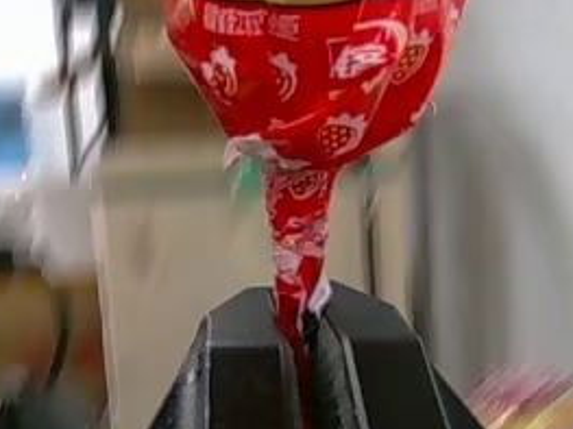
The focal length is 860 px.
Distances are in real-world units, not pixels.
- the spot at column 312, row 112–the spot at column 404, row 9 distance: 14 mm
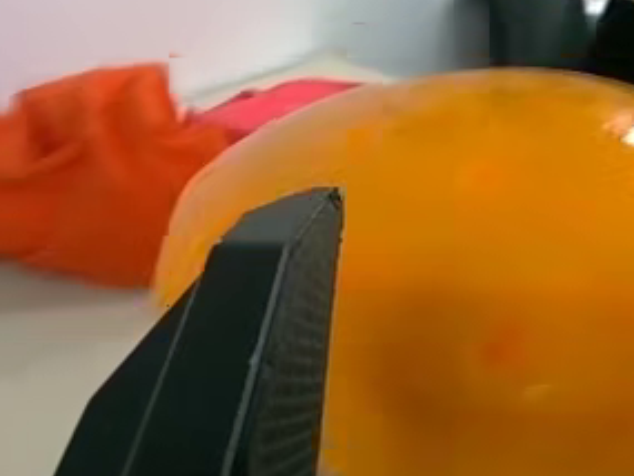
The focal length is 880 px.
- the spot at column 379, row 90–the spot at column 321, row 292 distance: 103 mm
